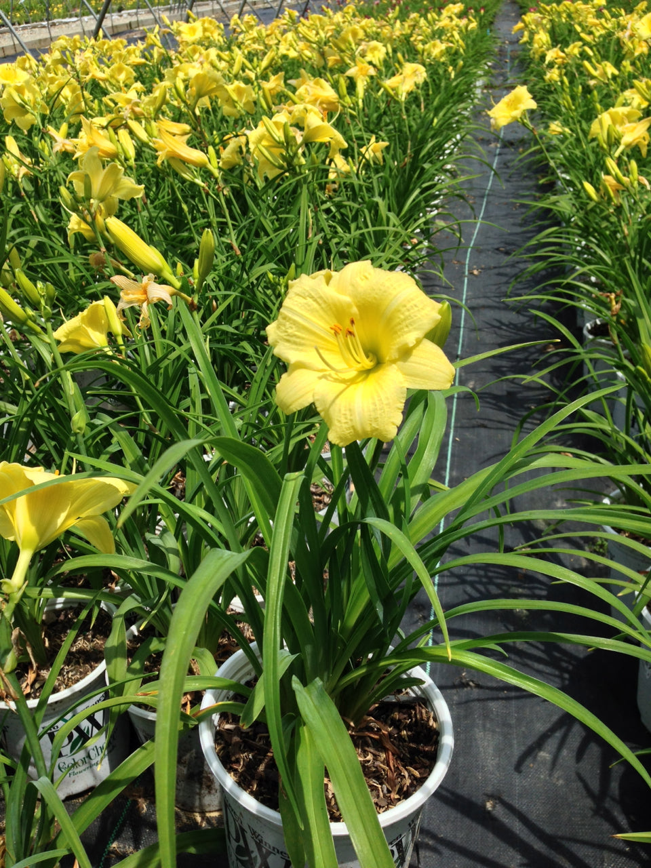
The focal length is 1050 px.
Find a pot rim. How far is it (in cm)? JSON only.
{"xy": [334, 828], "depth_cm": 75.1}
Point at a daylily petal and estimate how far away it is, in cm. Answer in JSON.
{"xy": [386, 308], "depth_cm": 70.2}
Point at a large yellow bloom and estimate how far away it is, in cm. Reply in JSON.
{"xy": [357, 349], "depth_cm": 72.7}
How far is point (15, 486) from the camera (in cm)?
74.8
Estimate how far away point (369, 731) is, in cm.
87.0
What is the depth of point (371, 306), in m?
0.708
